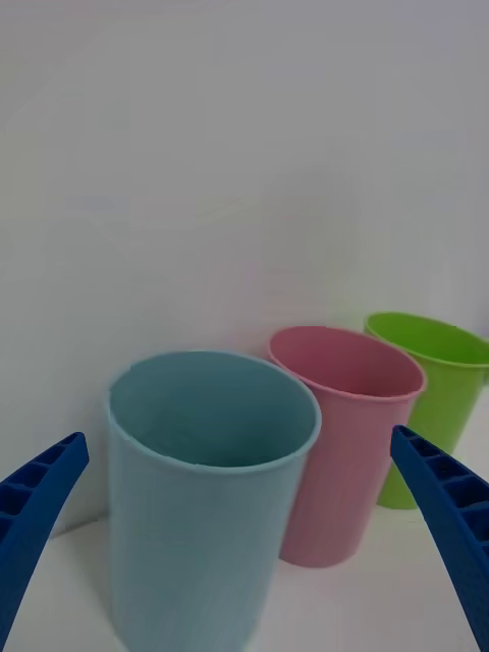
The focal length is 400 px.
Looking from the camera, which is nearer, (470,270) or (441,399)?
(441,399)

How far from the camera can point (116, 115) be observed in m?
0.306

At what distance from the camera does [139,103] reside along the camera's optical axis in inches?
12.28

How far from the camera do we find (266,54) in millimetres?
357

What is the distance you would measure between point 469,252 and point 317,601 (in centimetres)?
63.4

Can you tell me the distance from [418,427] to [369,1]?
46.1 cm

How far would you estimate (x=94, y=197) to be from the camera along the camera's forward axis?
0.319 metres

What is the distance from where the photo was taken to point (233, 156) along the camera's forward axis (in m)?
0.375

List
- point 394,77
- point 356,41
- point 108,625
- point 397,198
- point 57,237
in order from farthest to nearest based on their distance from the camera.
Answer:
point 397,198, point 394,77, point 356,41, point 108,625, point 57,237

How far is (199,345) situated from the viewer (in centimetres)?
44.1

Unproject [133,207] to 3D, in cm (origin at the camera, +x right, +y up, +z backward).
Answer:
(-9.3, 10.3, -34.0)

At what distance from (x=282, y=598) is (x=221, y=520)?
210 mm

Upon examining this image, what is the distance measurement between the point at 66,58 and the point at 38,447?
1.072 ft

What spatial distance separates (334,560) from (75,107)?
49.5 cm

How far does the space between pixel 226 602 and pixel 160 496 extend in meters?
0.119

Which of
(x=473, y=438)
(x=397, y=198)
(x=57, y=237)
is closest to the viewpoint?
(x=57, y=237)

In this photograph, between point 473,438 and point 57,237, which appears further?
point 473,438

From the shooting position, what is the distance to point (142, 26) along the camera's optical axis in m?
0.296

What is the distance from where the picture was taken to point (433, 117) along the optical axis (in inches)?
20.39

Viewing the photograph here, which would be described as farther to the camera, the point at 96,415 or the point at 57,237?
the point at 96,415

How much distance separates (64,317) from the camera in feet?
1.128

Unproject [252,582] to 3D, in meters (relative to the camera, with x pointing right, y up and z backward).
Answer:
(0.007, -0.196, -0.307)

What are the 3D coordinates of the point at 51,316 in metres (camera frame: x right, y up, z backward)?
(-0.162, 0.010, -0.337)
